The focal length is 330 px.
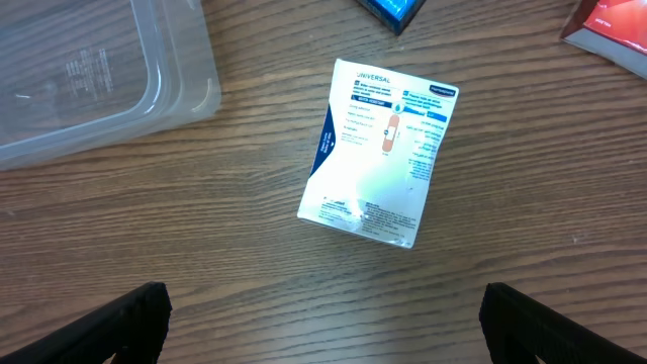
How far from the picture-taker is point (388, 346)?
0.265m

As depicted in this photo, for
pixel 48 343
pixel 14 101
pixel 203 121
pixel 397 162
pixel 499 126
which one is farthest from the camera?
pixel 14 101

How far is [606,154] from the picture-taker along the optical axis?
22.7 cm

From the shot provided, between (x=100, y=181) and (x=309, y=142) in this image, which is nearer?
(x=309, y=142)

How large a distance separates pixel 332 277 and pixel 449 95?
16.2 centimetres

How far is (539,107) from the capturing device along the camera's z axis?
22.9cm

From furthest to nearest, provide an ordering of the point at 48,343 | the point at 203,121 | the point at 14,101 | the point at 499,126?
the point at 14,101, the point at 203,121, the point at 499,126, the point at 48,343

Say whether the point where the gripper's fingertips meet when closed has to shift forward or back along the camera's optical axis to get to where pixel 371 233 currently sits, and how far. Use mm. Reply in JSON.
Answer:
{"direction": "forward", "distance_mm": 121}

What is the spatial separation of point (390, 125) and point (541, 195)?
0.128 metres

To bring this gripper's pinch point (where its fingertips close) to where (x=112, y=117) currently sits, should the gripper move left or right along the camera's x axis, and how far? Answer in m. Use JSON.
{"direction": "left", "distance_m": 0.107}

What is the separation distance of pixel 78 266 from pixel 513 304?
1.149ft

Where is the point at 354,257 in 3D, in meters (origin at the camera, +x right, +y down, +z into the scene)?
(0.027, 0.061, 0.261)

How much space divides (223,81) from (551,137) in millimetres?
247

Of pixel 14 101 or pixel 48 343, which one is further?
pixel 14 101

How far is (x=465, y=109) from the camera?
23.7 cm

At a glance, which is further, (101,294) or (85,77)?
(101,294)

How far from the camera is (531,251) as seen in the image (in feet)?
0.792

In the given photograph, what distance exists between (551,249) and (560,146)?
7.6 cm

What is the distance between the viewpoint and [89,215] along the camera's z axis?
29.0 cm

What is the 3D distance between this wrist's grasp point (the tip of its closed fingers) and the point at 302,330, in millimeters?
201

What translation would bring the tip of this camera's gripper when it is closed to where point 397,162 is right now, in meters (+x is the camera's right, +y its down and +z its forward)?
(0.049, -0.046, 0.113)

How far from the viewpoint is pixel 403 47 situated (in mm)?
238

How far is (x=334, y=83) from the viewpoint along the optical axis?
213mm

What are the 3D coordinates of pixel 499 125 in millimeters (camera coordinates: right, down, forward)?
(129, -39, 235)

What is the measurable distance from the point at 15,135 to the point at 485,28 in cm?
39.9

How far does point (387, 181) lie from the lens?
21.0 centimetres

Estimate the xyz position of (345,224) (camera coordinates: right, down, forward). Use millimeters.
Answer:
(16, 29, 217)
